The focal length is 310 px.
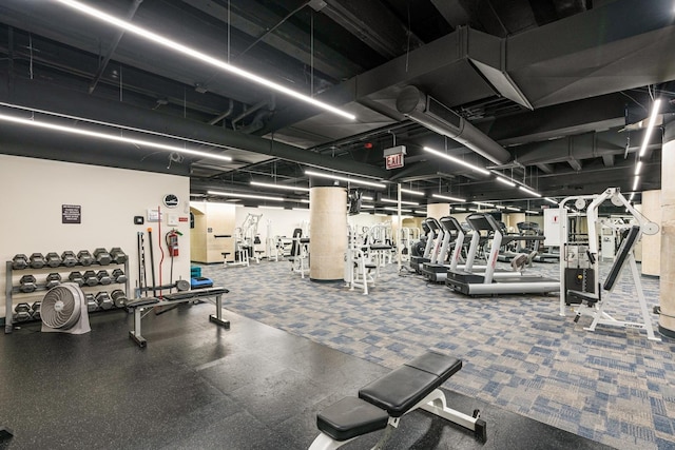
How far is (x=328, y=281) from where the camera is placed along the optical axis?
8523 millimetres

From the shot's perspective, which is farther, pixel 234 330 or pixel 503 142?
pixel 503 142

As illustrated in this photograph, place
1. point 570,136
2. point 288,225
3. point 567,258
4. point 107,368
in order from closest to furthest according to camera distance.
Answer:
point 107,368
point 567,258
point 570,136
point 288,225

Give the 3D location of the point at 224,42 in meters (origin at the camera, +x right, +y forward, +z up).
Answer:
(-1.40, 3.86, 2.26)

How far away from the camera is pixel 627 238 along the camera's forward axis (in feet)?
14.3

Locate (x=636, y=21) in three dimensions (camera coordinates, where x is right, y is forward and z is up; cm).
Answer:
(253, 264, 172)

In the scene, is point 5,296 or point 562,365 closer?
point 562,365

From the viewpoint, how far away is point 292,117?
206 inches

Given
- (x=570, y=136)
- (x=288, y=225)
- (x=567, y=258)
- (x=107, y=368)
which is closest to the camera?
(x=107, y=368)

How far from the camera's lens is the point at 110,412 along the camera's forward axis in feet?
7.94

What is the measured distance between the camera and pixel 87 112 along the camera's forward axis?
385 centimetres

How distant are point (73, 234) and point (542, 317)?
26.1 feet

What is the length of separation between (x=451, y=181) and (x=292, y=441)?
12.1 metres

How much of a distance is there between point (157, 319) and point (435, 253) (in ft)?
24.0

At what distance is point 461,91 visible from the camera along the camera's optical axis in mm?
4016

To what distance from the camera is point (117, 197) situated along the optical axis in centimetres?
573

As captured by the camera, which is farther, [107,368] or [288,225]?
[288,225]

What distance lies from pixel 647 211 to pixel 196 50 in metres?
13.6

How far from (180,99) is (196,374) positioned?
435 centimetres

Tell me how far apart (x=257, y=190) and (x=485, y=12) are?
10352mm

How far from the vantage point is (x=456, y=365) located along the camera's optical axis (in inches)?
87.0

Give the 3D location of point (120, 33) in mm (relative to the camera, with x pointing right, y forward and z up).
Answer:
(-2347, 3383, 2078)

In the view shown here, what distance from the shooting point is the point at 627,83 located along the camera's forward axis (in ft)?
11.0
